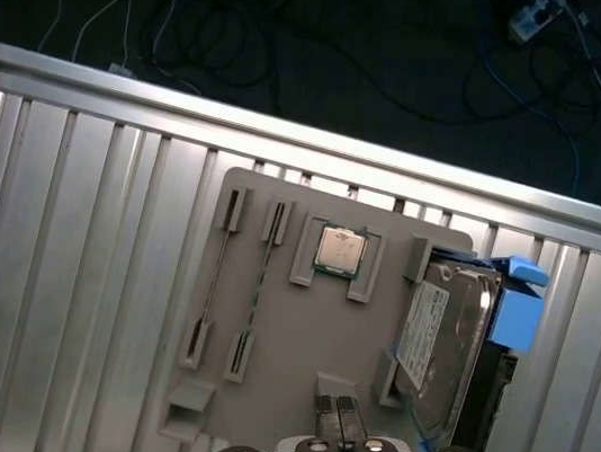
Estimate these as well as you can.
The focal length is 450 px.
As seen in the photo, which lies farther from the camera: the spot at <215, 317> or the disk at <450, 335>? The spot at <215, 317>.
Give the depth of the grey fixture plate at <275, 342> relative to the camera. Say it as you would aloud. Thirty-six centimetres.
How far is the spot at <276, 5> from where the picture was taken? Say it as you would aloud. One hundred seventeen centimetres.
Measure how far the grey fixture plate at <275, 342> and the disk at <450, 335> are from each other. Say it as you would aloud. Sixteen centimetres.
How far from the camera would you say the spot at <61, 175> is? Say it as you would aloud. Thirty-seven centimetres.
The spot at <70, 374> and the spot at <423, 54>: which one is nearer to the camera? The spot at <70, 374>.
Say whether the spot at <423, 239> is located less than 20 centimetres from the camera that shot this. No.
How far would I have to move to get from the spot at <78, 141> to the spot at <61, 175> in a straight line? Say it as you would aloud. Three centimetres.
